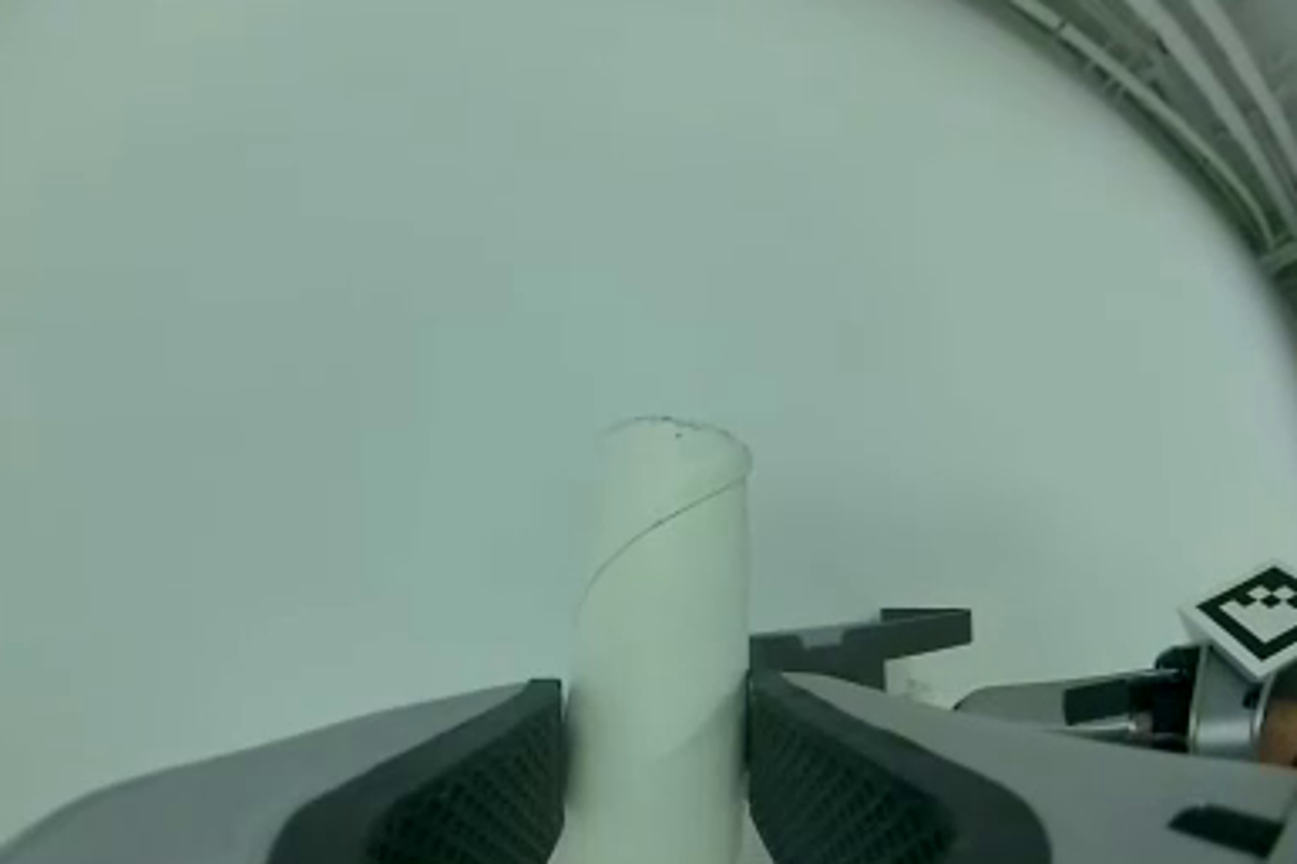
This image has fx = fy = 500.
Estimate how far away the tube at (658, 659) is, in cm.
11.8
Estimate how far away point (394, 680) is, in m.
0.26
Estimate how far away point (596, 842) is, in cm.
10.2
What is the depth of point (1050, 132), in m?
0.85
